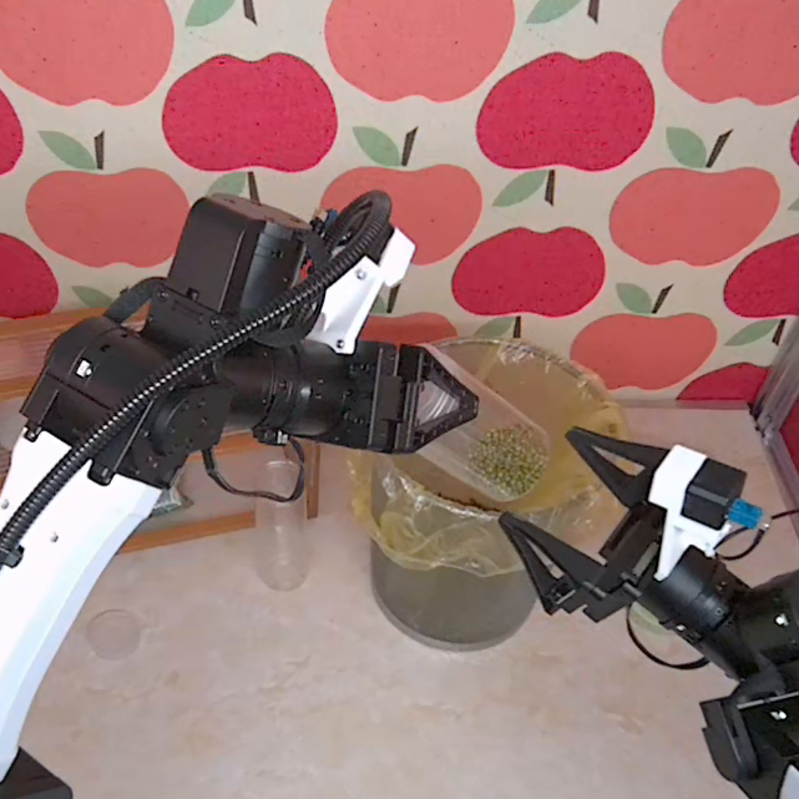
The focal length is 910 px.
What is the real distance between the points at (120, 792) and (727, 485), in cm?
63.6
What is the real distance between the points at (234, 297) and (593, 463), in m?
0.35
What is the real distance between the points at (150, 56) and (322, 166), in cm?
21.6
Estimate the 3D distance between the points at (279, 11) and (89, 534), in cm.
67.6
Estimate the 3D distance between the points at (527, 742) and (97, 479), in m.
0.66
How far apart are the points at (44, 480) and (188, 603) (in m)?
0.62
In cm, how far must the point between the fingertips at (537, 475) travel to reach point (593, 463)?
5.6
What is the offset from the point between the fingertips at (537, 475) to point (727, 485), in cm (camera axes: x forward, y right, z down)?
-11.1, 8.3, 0.8
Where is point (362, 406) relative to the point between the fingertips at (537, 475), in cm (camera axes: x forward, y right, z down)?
-11.5, -13.7, -3.9
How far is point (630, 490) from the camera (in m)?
0.68
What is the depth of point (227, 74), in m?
0.94
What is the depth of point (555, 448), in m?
0.66
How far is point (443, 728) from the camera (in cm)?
94.2
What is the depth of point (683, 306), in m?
1.15
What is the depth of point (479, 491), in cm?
66.7
